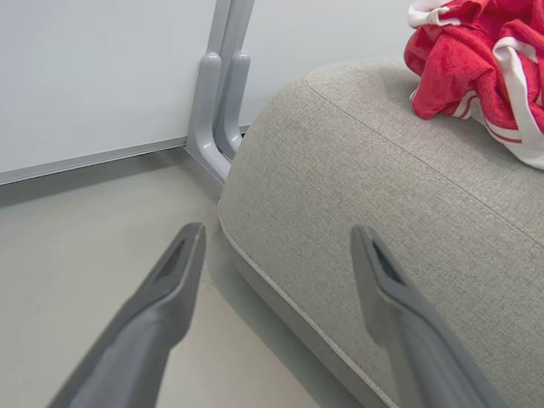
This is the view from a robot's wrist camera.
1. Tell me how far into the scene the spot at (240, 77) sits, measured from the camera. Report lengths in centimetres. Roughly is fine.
67
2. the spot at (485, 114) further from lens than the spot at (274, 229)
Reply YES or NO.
NO
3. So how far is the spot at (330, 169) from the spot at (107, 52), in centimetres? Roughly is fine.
34
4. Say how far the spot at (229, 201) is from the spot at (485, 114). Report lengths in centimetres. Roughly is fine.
28
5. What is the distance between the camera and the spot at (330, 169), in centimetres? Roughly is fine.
34
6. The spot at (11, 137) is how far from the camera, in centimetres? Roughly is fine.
45
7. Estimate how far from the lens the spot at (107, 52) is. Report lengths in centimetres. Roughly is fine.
48
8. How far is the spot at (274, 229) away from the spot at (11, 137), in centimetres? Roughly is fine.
36
